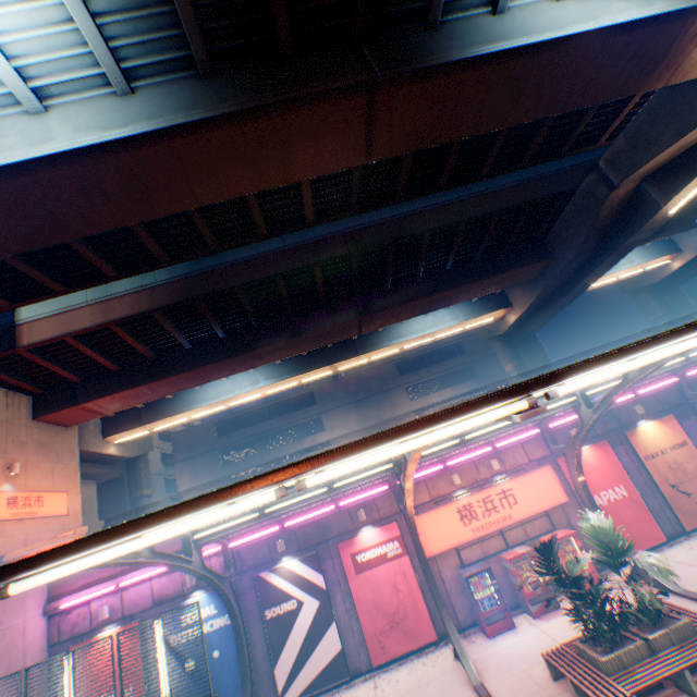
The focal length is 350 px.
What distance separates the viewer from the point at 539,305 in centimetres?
2328

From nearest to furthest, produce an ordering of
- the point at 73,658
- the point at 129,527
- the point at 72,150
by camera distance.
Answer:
the point at 129,527, the point at 72,150, the point at 73,658

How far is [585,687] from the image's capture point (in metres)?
7.92

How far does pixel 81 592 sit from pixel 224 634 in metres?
6.07

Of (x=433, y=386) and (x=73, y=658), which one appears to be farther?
(x=433, y=386)

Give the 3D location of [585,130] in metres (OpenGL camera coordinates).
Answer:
(9.20, 8.48, -13.54)

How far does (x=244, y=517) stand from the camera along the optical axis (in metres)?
11.2

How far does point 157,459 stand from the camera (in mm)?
38719

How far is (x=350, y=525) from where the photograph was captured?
14891 millimetres

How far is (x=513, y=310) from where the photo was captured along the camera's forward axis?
24234mm

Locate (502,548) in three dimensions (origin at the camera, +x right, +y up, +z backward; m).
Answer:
(6.39, -8.29, -14.46)

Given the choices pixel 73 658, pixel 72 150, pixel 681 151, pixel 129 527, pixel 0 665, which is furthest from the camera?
pixel 681 151

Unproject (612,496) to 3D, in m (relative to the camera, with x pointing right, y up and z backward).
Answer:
(11.47, -6.41, -15.14)

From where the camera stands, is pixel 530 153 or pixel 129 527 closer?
pixel 129 527

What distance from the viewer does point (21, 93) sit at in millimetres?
6777

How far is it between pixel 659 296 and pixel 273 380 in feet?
107

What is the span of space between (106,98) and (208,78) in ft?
7.11

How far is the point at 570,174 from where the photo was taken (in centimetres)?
1683

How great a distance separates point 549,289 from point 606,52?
13.9 meters

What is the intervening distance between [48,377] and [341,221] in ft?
50.8

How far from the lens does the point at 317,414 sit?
3753 cm

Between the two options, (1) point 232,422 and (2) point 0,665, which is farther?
(1) point 232,422

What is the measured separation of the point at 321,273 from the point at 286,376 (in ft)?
28.9
